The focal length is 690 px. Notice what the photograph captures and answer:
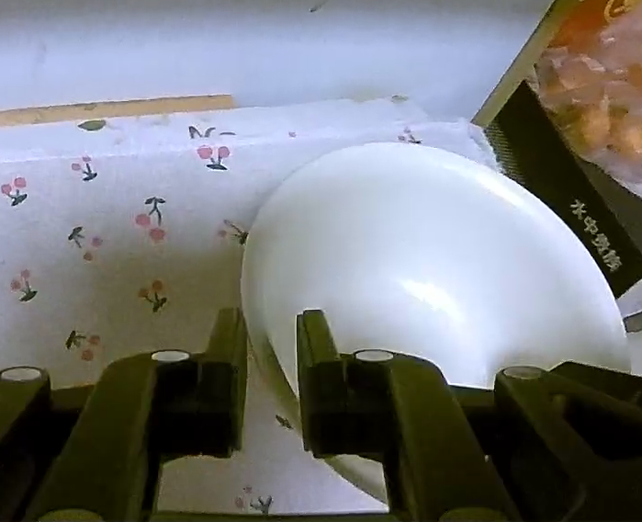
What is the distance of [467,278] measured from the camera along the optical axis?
0.735 feet

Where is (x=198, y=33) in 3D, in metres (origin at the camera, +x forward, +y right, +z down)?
(0.279, -0.052, -0.097)

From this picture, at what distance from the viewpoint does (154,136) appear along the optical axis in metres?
0.29

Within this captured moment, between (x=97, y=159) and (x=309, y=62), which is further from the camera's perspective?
(x=309, y=62)

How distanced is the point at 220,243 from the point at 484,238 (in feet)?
0.35

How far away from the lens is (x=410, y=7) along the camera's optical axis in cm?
31.2

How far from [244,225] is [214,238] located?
15 mm

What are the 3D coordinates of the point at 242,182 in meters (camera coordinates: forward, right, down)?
(0.291, -0.033, -0.034)

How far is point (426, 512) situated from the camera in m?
0.07

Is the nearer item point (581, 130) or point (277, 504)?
point (277, 504)

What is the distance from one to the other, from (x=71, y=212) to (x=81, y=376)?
68mm

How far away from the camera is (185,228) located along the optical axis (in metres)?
0.27

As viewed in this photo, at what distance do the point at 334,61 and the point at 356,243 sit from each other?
138mm

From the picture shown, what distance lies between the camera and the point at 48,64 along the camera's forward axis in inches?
10.26

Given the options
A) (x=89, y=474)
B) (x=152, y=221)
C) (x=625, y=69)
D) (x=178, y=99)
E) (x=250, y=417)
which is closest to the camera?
(x=89, y=474)

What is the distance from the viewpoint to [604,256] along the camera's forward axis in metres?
0.50

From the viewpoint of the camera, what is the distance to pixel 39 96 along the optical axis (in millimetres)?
272

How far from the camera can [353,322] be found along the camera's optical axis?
22.0cm

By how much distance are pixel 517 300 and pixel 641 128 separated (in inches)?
13.69

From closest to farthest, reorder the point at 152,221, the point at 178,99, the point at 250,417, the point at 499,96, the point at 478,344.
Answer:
1. the point at 478,344
2. the point at 250,417
3. the point at 152,221
4. the point at 178,99
5. the point at 499,96

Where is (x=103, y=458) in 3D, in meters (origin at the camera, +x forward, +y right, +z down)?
(0.074, -0.024, 0.023)

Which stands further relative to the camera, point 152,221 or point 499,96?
point 499,96

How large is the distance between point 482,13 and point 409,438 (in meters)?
0.30
